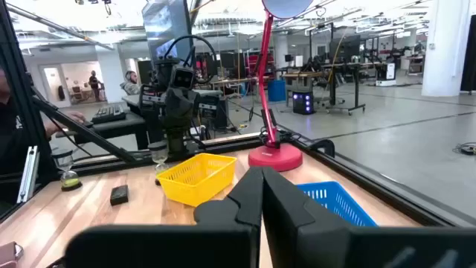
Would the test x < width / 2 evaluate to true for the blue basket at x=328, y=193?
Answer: No
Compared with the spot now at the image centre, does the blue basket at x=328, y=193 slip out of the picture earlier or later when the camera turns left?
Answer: Earlier
